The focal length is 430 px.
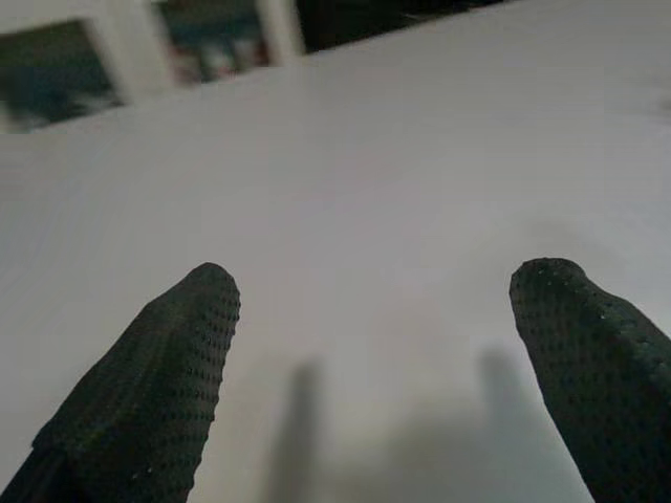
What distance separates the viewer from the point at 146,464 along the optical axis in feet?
0.198

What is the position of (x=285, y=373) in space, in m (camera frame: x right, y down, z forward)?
(-0.021, 0.049, 0.173)

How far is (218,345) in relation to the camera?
0.280 feet

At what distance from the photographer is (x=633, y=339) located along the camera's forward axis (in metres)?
0.066

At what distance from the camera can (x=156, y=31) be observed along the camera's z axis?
2.819ft

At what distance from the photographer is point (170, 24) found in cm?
87.9

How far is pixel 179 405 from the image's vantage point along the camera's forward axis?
2.66 inches

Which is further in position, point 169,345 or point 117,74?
point 117,74

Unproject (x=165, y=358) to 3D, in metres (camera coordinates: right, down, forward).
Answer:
(-0.026, 0.016, 0.065)

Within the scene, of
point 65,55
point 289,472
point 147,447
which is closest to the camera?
point 147,447

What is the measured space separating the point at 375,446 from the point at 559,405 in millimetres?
77

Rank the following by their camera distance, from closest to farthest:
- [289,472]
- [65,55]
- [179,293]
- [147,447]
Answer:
[147,447], [179,293], [289,472], [65,55]

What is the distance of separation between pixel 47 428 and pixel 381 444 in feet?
0.359

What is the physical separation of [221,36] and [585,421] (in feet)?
3.386

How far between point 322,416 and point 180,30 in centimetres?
96.3

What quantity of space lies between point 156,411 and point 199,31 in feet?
3.330

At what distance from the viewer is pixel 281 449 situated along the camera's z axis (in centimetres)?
14.8

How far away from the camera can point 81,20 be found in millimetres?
821

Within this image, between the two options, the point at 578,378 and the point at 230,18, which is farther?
the point at 230,18

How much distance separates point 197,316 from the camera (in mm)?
77

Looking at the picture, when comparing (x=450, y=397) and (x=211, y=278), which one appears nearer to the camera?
(x=211, y=278)

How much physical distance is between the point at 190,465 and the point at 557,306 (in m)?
0.073

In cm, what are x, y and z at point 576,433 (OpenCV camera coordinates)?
(4.3, 3.2, 7.6)
